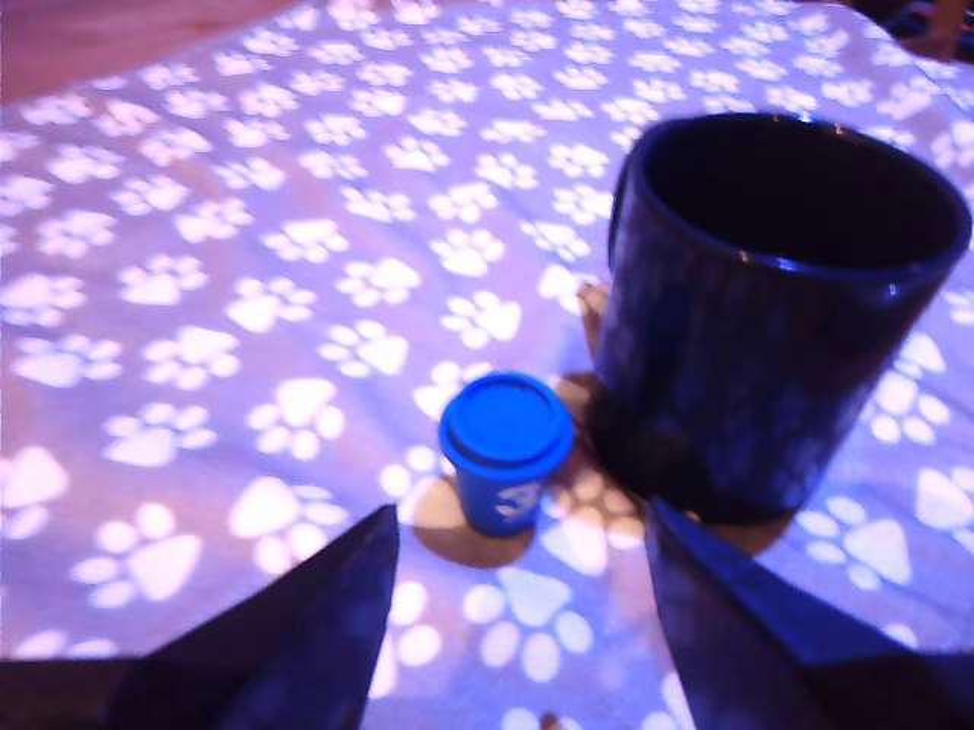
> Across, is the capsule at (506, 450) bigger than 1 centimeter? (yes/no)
Yes
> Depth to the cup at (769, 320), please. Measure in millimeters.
157 millimeters
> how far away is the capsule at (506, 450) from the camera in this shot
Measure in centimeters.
17.3 centimeters
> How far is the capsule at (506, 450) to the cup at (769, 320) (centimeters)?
6.9 centimeters
